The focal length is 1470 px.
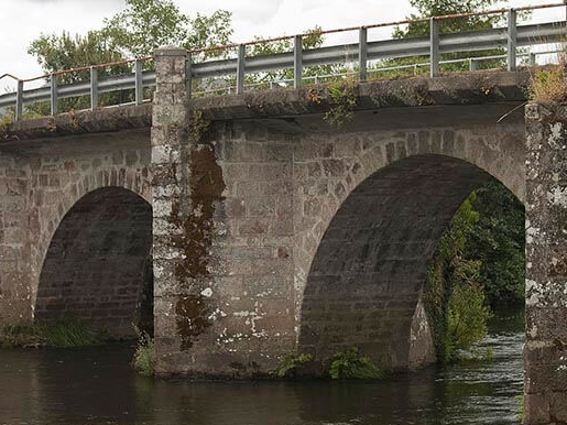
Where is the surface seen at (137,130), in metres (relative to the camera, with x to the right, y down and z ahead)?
(-2.28, -1.28, 23.02)

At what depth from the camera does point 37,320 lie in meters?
27.8

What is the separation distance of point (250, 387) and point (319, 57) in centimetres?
457

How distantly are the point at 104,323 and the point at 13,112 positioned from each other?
4749mm

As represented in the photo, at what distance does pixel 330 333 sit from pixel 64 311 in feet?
28.2

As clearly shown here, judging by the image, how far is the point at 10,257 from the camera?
27.7 m

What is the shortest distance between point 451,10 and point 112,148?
1987cm

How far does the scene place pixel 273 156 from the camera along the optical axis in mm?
21035

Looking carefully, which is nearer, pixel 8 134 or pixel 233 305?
pixel 233 305

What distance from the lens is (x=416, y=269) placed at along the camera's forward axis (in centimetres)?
2196

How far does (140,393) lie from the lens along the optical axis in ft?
66.6

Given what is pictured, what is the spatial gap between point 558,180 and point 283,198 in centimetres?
668

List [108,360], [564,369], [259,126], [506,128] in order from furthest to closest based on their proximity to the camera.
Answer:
[108,360], [259,126], [506,128], [564,369]

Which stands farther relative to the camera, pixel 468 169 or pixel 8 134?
pixel 8 134

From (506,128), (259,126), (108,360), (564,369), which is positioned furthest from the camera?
(108,360)

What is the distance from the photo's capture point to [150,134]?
75.9ft

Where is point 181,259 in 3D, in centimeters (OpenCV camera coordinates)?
(-144, 66, 2074)

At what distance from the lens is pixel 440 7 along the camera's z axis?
139 ft

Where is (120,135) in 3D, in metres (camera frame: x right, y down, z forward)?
(-2.64, -1.24, 24.00)

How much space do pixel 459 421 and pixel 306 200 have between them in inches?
178

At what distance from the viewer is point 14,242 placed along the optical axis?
2775 centimetres

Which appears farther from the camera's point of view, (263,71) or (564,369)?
(263,71)

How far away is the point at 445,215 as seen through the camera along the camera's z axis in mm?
21427
